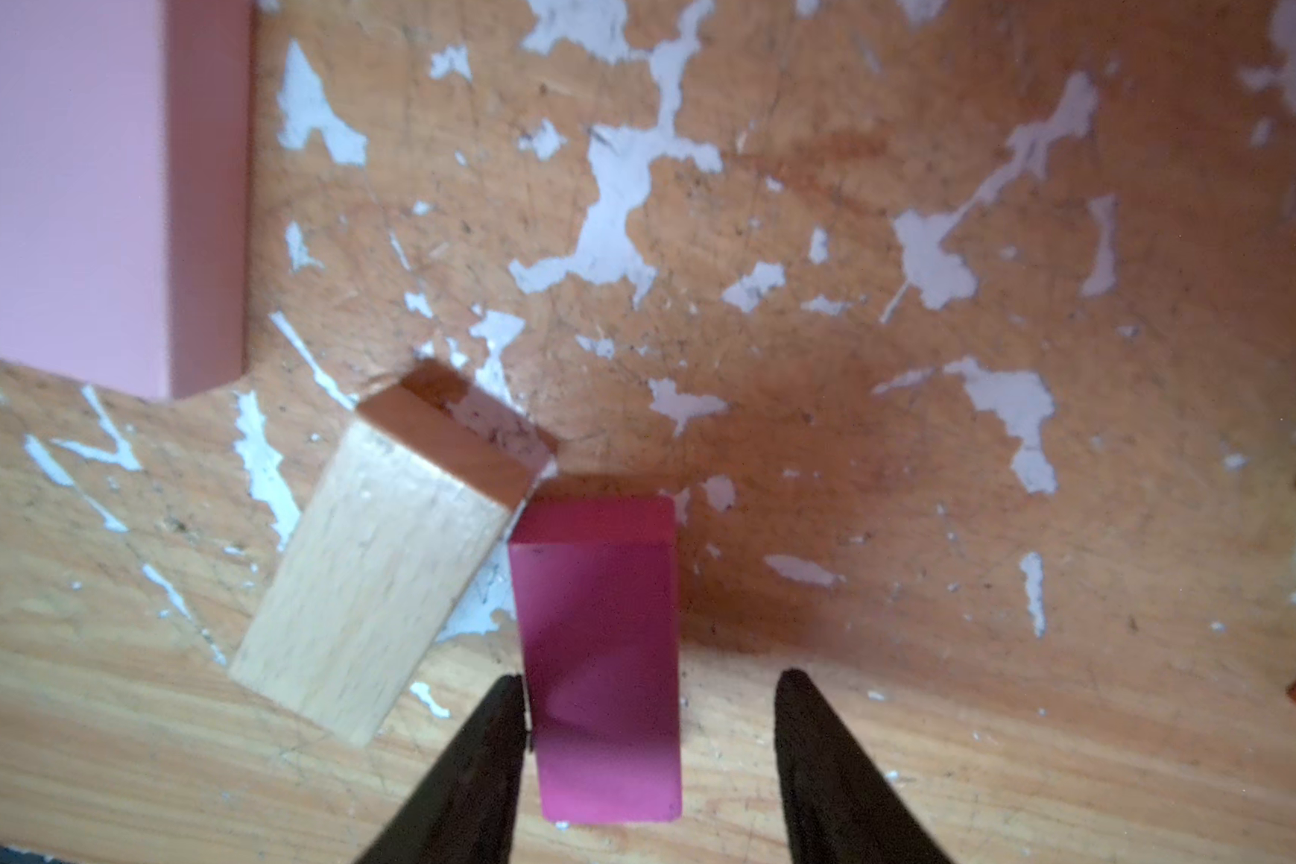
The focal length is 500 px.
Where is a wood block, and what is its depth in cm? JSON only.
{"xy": [418, 498], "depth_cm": 8.2}
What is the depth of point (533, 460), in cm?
9.6
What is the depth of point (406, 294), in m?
0.087
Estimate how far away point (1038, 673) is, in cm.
10.7
